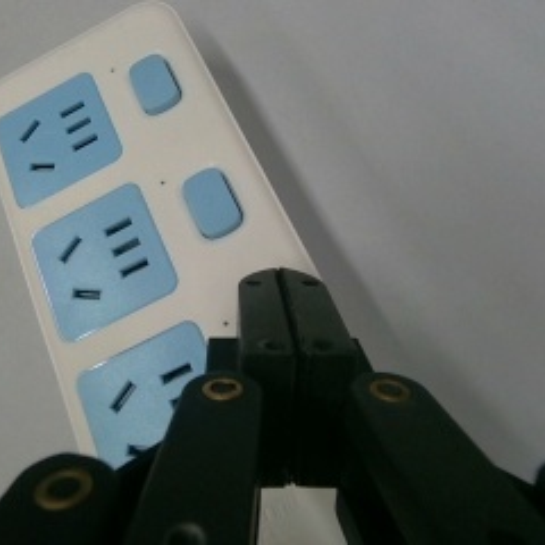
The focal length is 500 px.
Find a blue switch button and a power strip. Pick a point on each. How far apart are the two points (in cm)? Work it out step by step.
Blue switch button: pixel (151, 76), depth ≈ 14.0 cm
Power strip: pixel (144, 212), depth ≈ 13.0 cm
Offset across the image ≈ 4.0 cm
Depth offset = 14.0 - 13.0 = 1.0 cm
Distance = √(offset across the image² + depth offset²) = √(4.0² + 1.0²) = 4.1 cm
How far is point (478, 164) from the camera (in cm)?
14.3
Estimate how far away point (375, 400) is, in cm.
6.7
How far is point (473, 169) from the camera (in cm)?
14.3
